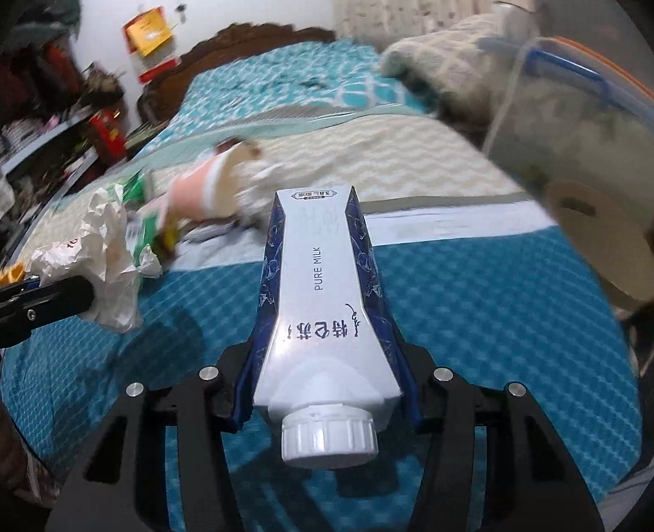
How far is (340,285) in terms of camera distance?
91 millimetres

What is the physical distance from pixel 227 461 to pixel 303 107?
603 mm

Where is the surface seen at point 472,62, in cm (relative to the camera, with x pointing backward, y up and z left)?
(-37.8, 45.3, -32.8)

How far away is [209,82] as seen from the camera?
1.404 metres

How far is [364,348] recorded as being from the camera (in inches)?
2.94

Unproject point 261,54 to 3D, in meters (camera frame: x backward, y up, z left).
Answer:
(-1.511, 1.668, 0.515)

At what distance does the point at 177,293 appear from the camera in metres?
0.182

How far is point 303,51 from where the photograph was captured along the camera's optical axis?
1504 mm

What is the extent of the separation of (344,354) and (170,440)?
121 mm

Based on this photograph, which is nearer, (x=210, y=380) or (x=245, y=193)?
(x=210, y=380)

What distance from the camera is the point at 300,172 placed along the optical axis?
293 mm

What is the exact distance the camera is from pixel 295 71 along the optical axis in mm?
1274

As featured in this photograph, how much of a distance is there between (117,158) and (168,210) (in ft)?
6.461

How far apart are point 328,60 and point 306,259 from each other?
1.889 m

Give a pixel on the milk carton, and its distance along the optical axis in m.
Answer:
(320, 294), 0.088 m

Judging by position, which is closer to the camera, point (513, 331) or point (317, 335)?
point (317, 335)

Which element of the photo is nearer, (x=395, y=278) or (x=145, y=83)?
(x=395, y=278)

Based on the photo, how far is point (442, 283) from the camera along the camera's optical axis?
158 mm
